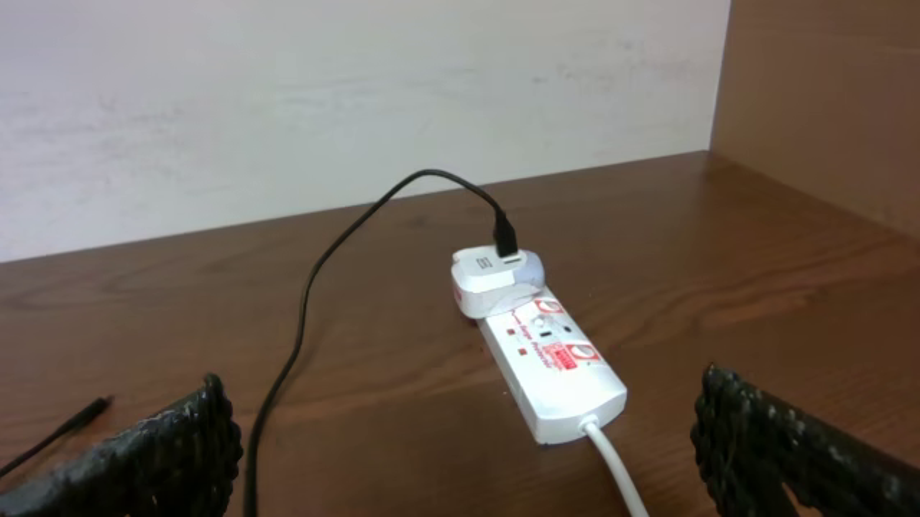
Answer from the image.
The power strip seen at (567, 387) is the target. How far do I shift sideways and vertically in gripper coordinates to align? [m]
0.067 right, 0.121 down
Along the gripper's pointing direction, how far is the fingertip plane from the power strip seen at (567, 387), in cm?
15.6
